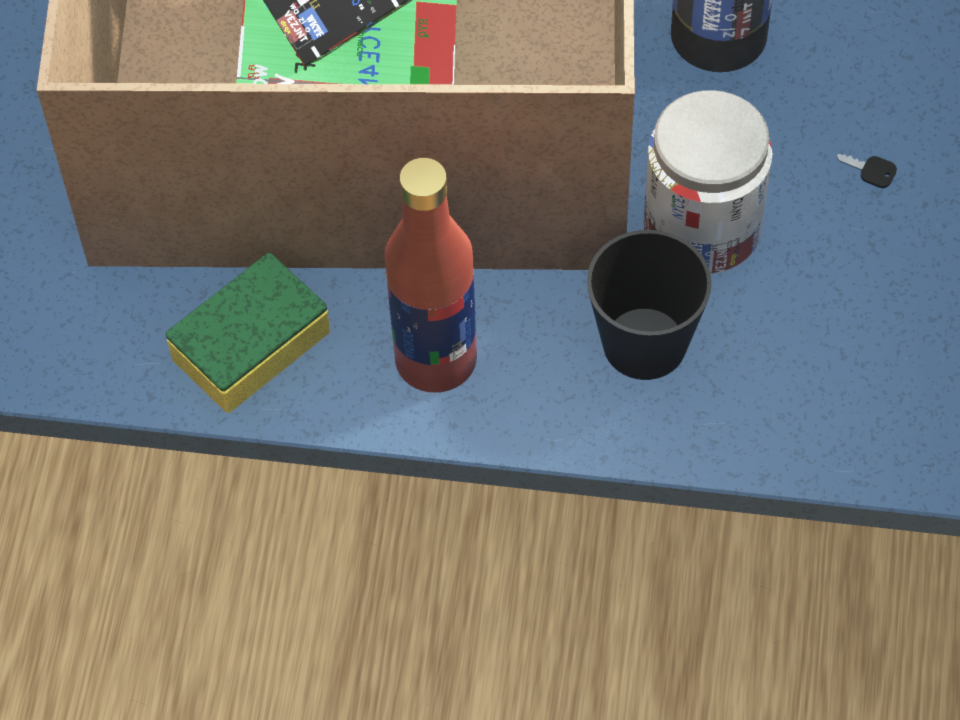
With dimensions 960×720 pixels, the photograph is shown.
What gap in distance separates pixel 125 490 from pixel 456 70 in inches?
32.89

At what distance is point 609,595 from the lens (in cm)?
252.8

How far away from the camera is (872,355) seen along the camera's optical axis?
70.95 inches

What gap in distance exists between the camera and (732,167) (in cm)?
174.2

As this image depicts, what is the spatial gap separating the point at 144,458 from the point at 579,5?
34.37 inches

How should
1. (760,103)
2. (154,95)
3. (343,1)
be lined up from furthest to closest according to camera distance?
(760,103), (343,1), (154,95)

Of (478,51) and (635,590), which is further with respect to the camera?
(635,590)

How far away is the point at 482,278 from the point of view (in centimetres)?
184.2

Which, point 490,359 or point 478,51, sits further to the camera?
point 478,51

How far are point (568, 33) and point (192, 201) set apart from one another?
1.168 feet

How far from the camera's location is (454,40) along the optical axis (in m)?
1.875

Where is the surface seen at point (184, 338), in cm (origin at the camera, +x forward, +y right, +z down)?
(177.7, -21.1, -1.5)

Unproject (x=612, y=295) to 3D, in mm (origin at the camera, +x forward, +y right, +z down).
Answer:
(1794, 96, -47)

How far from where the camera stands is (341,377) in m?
1.802

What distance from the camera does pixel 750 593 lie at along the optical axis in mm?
2526

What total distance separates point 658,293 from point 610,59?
230 millimetres

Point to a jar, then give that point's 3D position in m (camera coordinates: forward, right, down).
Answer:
(709, 176), at (1.738, 0.161, -0.128)

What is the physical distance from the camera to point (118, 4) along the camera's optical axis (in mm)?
1939

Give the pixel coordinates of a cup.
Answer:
(647, 299)
